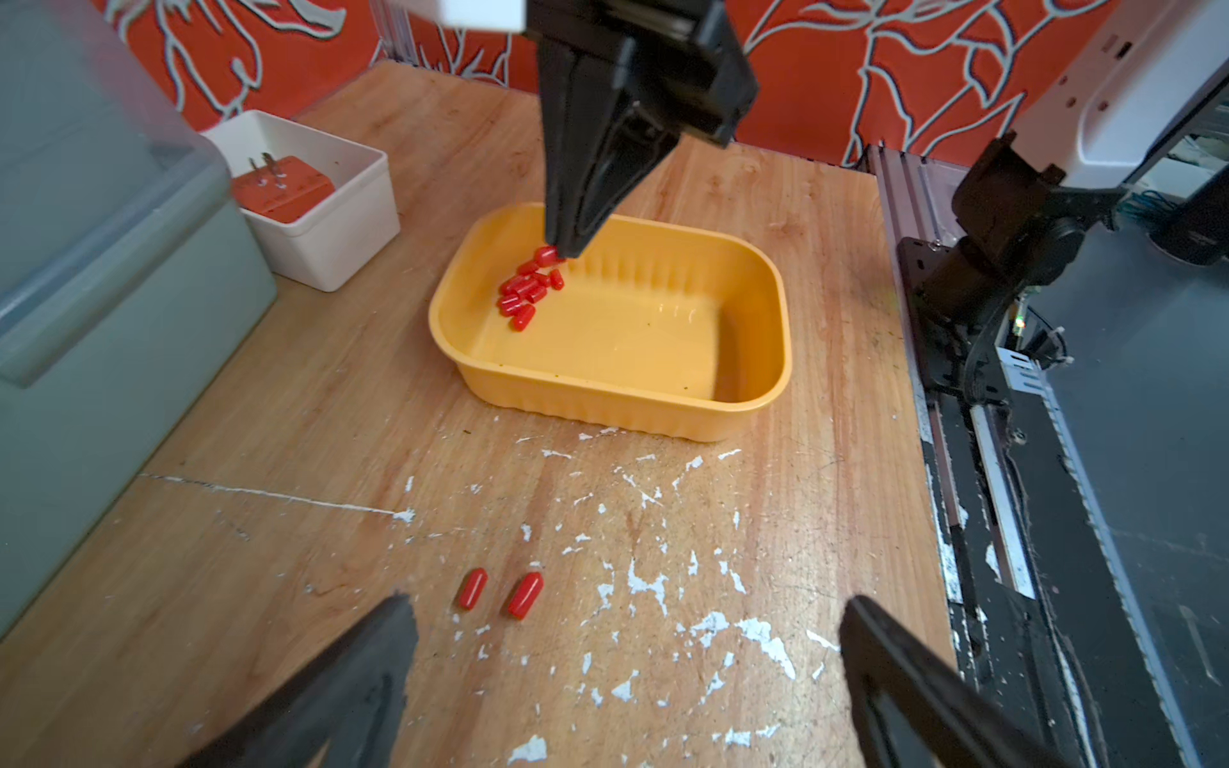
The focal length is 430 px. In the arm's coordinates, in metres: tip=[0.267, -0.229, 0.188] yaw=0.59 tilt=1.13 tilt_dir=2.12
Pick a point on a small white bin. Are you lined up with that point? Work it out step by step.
Small white bin: pixel (317, 249)
Going straight down, the gripper lands at: (599, 680)
Error right in the image ≈ -0.225 m
Error up in the image ≈ 0.255 m
Image right, in the arm's axes = (cos(yaw), sin(yaw)) = (cos(0.59), sin(0.59)) = (0.831, 0.556)
Image up, in the arm's axes = (-sin(yaw), cos(yaw)) = (-0.556, 0.831)
Move = error right × image right + error up × image up = -0.225 × (0.831, 0.556) + 0.255 × (-0.556, 0.831) = (-0.329, 0.087) m
New position = tip + move = (0.267, -0.229) + (-0.329, 0.087) = (-0.062, -0.142) m
Length of the move = √((-0.329)² + 0.087²) = 0.340 m
Lined up (within 0.02 m)? 0.340 ≥ 0.02, so no
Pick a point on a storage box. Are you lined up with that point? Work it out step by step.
Storage box: pixel (655, 347)
Going straight down, the gripper lands at: (599, 680)
Error right in the image ≈ 0.042 m
Error up in the image ≈ 0.220 m
Image right, in the arm's axes = (cos(yaw), sin(yaw)) = (cos(0.59), sin(0.59)) = (0.831, 0.556)
Image up, in the arm's axes = (-sin(yaw), cos(yaw)) = (-0.556, 0.831)
Move = error right × image right + error up × image up = 0.042 × (0.831, 0.556) + 0.220 × (-0.556, 0.831) = (-0.087, 0.206) m
New position = tip + move = (0.267, -0.229) + (-0.087, 0.206) = (0.180, -0.023) m
Length of the move = √((-0.087)² + 0.206²) = 0.224 m
Lined up (within 0.02 m)? 0.224 ≥ 0.02, so no
